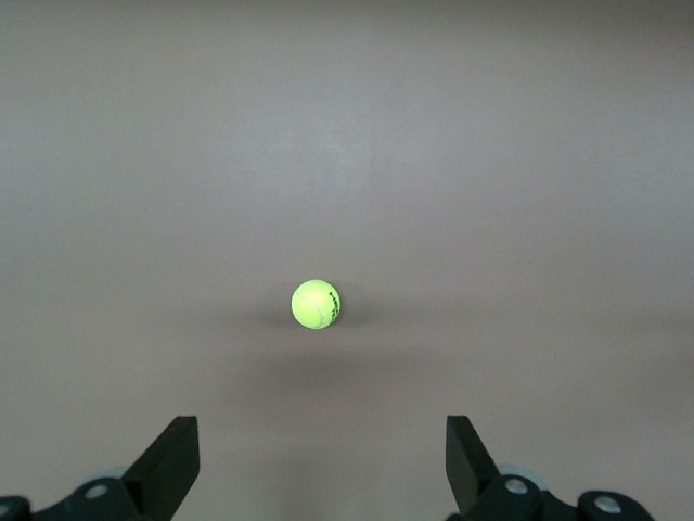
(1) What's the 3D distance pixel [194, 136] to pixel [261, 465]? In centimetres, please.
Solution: About 49.2 cm.
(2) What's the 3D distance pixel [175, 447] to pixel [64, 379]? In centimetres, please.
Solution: About 61.9 cm.
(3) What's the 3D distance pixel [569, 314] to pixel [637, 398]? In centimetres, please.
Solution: About 17.1 cm.
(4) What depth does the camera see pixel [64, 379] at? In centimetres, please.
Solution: About 61.7 cm.
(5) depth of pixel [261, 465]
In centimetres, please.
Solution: About 63.8 cm.
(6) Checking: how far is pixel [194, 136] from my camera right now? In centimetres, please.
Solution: About 57.4 cm.
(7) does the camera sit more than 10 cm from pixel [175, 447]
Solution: Yes.
